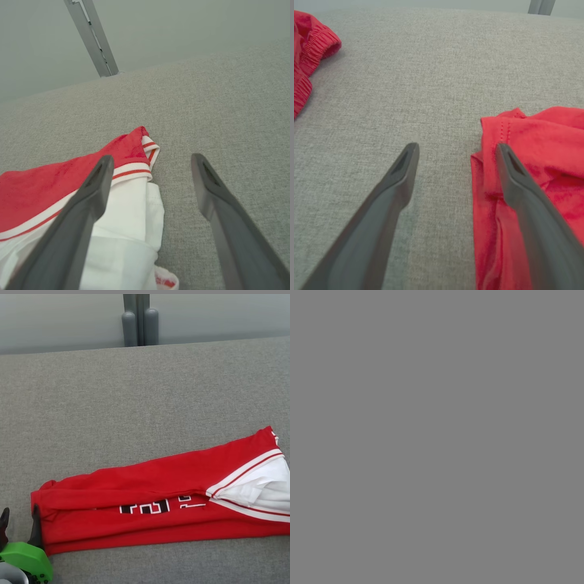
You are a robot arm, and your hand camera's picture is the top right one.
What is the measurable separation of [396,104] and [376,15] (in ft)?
0.703

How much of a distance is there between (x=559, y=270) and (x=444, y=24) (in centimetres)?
28.8

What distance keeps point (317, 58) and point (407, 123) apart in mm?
125

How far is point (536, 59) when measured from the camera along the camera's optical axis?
199 mm

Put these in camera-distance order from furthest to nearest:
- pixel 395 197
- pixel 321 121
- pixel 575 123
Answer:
pixel 321 121 > pixel 575 123 > pixel 395 197

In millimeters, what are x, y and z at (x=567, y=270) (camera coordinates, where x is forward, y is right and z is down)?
(52, 35, 35)

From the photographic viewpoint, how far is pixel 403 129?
0.151m

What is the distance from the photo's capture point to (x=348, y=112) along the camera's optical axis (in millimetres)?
164

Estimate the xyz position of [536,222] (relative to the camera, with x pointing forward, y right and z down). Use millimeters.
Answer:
(66, 33, 26)

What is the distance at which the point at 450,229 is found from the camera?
11.2 cm

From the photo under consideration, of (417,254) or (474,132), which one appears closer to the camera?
(417,254)

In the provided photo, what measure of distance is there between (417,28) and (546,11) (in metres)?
0.534

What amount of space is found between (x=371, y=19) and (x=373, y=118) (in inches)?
8.22

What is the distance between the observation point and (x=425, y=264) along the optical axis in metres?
0.104

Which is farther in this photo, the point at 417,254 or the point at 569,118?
the point at 569,118

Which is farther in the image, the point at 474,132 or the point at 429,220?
the point at 474,132

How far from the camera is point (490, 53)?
207 mm

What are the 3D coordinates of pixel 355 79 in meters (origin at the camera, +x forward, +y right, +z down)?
(0.189, -0.079, -0.062)

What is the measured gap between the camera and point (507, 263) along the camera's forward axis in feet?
0.314

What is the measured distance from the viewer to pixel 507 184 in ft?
0.276

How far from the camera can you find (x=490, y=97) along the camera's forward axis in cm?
16.6

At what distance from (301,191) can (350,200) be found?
3.4cm

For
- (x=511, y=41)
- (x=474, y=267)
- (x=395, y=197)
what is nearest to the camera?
(x=395, y=197)
